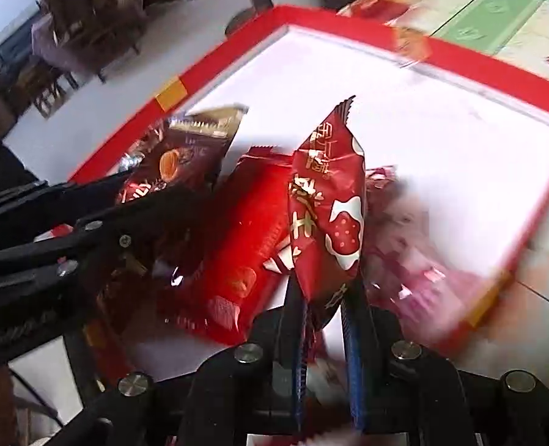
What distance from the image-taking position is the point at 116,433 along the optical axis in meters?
0.061

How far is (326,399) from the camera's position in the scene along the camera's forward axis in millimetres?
135

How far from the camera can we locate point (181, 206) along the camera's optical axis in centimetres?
15.1

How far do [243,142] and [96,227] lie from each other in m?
0.144

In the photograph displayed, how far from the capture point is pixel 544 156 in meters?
0.158

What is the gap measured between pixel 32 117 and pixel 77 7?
1.455 metres

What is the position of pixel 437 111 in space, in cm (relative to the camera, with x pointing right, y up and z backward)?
(9.6, 6.5, -20.2)

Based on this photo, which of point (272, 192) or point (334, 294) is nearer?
point (334, 294)

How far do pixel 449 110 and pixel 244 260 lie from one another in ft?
0.479

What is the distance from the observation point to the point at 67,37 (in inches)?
91.69

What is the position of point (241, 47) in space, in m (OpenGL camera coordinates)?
(-0.031, 0.147, -0.295)

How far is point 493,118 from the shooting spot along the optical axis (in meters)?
0.184

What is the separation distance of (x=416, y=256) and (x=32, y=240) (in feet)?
0.557

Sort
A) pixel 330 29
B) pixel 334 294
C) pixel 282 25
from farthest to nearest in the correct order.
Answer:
pixel 282 25, pixel 330 29, pixel 334 294

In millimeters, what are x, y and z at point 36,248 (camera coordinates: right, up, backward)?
(-81, -11, -109)

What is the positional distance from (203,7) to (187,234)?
3199 mm

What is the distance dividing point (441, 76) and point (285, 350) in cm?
20.6

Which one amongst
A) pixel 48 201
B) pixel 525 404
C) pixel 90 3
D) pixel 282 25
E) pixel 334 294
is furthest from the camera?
pixel 90 3

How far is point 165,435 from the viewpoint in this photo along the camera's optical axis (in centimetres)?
7.3

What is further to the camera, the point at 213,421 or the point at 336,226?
the point at 336,226

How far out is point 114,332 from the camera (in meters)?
0.200

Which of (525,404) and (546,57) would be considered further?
(546,57)

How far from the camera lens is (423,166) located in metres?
0.186
